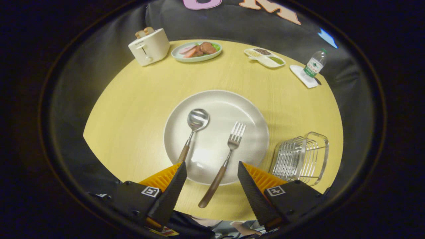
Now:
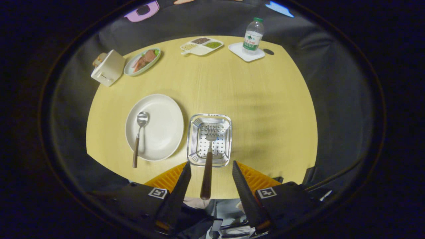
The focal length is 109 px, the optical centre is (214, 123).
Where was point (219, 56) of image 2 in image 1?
[282, 74]
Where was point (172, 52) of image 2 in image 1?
[233, 53]
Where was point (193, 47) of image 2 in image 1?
[258, 55]
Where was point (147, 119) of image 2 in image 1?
[207, 120]
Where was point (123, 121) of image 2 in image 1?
[157, 113]
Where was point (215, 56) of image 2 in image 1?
[279, 72]
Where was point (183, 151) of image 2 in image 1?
hidden
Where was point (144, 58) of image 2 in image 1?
[202, 48]
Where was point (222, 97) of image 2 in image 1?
[295, 117]
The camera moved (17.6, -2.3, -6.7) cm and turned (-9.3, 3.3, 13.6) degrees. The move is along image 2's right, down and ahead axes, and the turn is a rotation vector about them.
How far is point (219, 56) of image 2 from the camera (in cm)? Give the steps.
In image 1: (282, 74)
Lens distortion: too large to triangulate
Estimated depth ~ 36.1 cm
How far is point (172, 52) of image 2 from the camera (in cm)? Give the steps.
In image 1: (233, 53)
Lens distortion: too large to triangulate
Estimated depth ~ 38.7 cm
